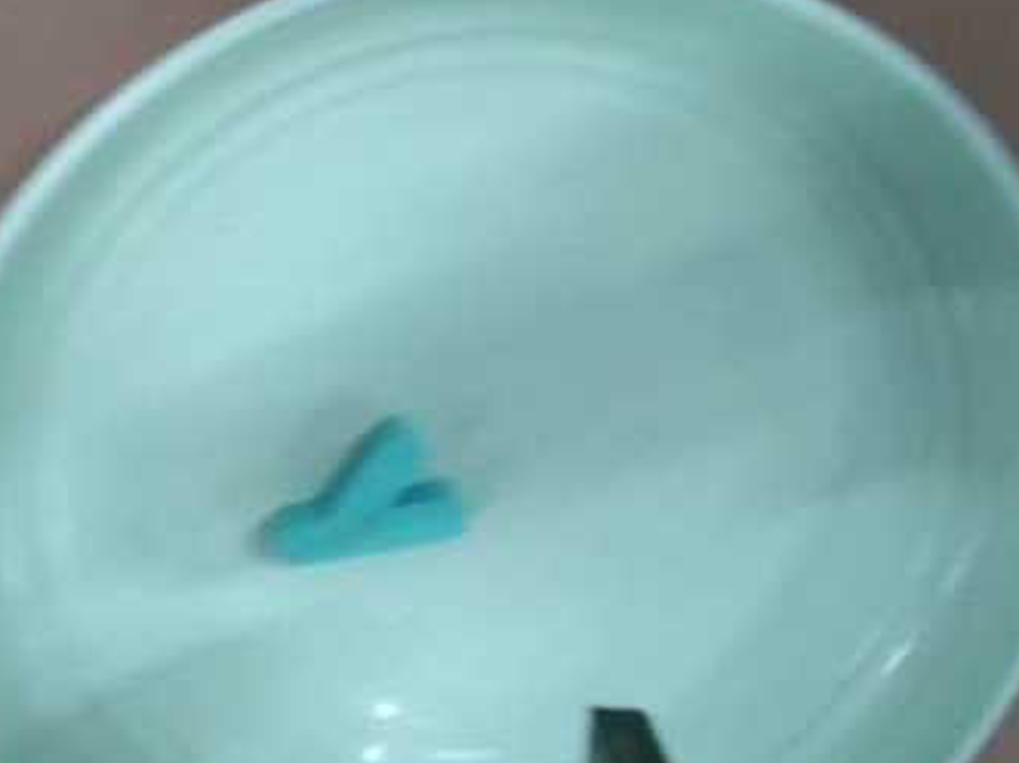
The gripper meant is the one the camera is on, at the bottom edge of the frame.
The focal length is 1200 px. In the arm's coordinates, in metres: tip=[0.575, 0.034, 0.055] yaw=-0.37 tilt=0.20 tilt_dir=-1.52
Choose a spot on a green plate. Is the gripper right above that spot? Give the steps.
Green plate: at (709, 293)
Where the gripper would land: (283, 565)
Offset right in the image ≈ 0.076 m
Offset up in the image ≈ 0.047 m
Image right, in the arm's axes = (cos(yaw), sin(yaw)) = (cos(-0.37), sin(-0.37)) = (0.932, -0.362)
Image up, in the arm's axes = (-sin(yaw), cos(yaw)) = (0.362, 0.932)
Move = offset right × image right + offset up × image up = 0.076 × (0.932, -0.362) + 0.047 × (0.362, 0.932) = (0.088, 0.016) m
New position = tip + move = (0.575, 0.034) + (0.088, 0.016) = (0.663, 0.050) m
Length of the move = √(0.088² + 0.016²) = 0.089 m
Lined up (within 0.02 m)? 0.089 ≥ 0.02, so no
